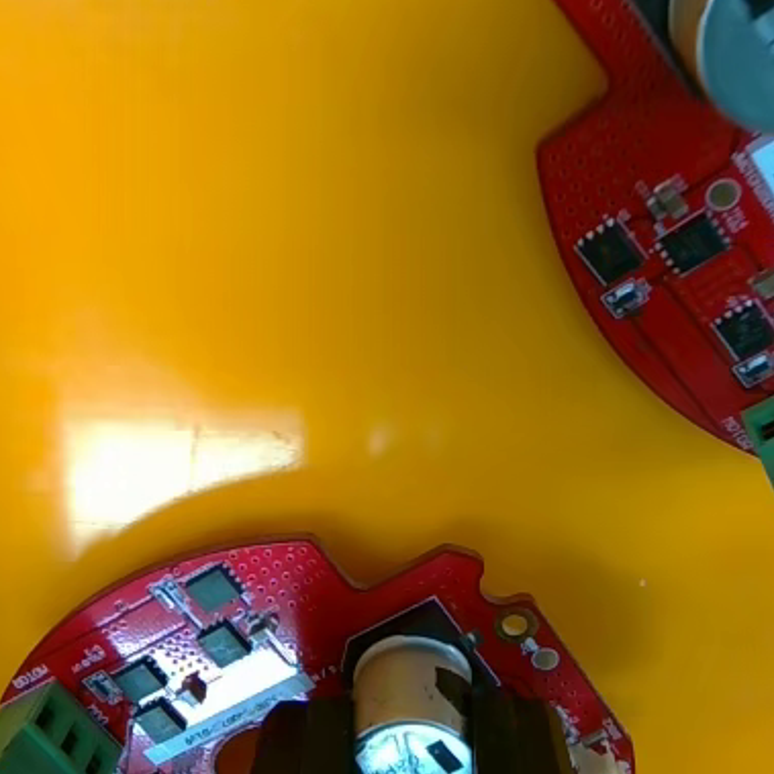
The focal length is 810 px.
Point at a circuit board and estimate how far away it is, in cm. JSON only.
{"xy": [670, 231], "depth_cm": 8.7}
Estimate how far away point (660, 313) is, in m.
0.093
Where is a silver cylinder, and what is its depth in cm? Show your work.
Location: (409, 713)
Endpoints: (356, 729), (466, 729)
Size in pixels = 466 − 356 = 110 px
Actual size ≈ 1.3 cm
Distance from the camera = focal length × actual size / size in pixels = 810 × 1.3 / 110 = 9.6 cm
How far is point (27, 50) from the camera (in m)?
0.081
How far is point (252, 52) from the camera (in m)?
0.081
